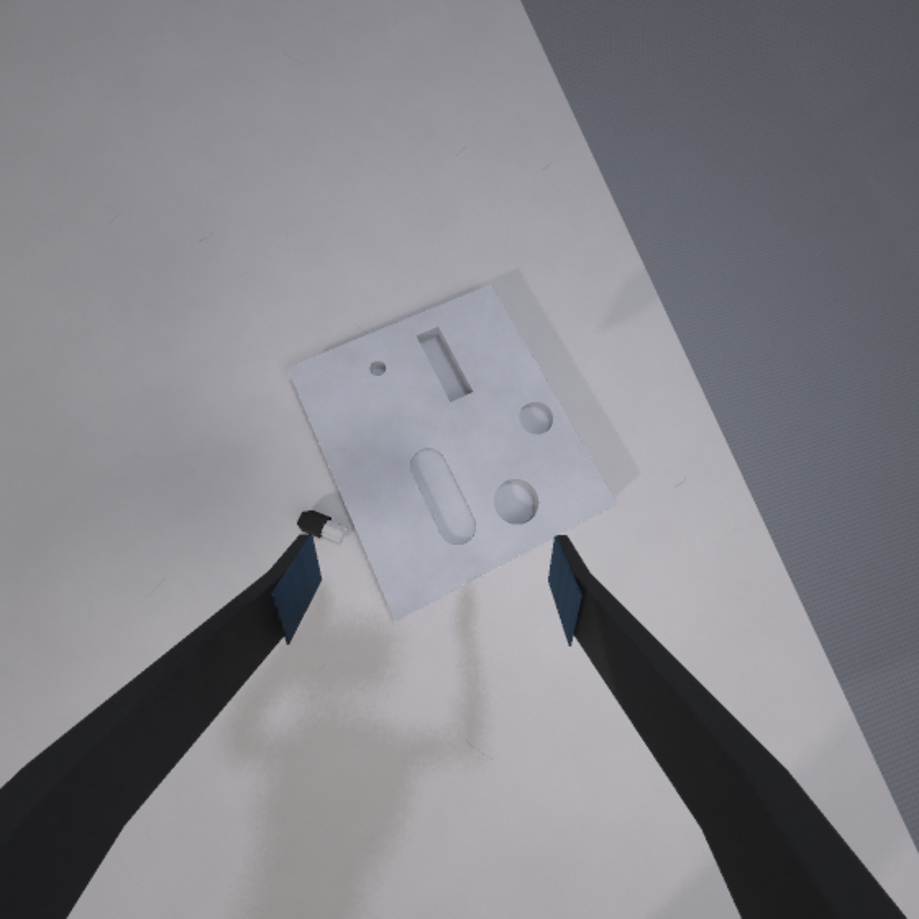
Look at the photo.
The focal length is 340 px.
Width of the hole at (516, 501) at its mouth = 0.03 m
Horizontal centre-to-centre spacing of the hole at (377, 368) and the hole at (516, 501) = 0.15 m
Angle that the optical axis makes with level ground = 78°
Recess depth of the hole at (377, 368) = 0.01 m
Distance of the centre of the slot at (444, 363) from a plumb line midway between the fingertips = 0.14 m
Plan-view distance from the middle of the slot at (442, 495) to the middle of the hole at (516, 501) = 0.05 m
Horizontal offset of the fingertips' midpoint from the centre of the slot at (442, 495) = 0.04 m
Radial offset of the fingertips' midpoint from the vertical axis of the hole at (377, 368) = 0.15 m
